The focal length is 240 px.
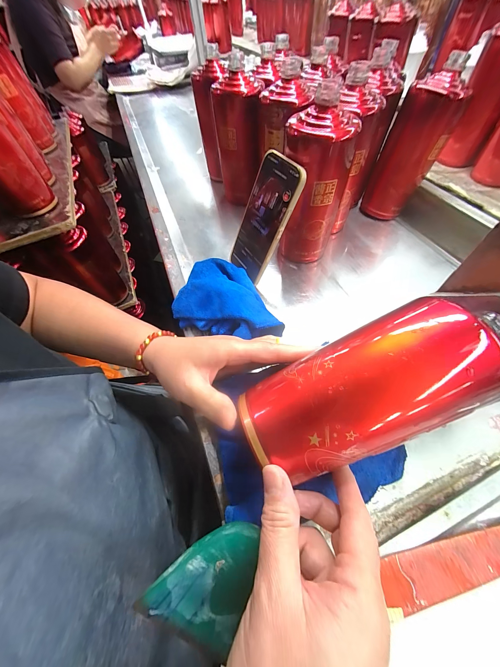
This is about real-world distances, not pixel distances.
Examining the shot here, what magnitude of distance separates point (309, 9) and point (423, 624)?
1594mm

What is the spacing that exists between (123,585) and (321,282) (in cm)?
37.3

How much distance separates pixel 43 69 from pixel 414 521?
1.86m

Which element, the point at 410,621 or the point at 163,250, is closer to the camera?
the point at 410,621

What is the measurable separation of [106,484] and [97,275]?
456 mm

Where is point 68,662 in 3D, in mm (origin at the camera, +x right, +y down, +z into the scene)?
(-97, 175, 126)

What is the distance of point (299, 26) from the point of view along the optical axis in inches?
40.65

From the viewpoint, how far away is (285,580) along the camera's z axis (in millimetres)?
118

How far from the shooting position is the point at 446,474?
22.0 centimetres

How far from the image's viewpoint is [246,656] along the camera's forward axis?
103 mm

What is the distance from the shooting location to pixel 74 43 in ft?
3.07

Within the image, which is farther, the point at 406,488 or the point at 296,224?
the point at 296,224

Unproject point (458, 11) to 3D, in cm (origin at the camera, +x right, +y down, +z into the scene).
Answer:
(41.9, -64.7, 47.5)

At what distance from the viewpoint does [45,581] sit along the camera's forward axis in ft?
0.42

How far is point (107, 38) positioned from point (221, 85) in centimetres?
115.1

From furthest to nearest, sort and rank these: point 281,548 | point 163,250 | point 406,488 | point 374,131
point 163,250
point 374,131
point 406,488
point 281,548

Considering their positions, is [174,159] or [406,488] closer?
[406,488]

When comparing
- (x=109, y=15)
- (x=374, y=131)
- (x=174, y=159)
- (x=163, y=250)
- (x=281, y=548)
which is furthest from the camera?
(x=109, y=15)

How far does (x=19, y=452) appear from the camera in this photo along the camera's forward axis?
14.1 centimetres

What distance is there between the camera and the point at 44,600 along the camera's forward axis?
12.6cm

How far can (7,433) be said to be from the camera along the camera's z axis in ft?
0.47

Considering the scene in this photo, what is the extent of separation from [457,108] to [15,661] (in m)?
0.62

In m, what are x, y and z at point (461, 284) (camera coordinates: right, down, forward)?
(0.175, -0.040, 0.196)
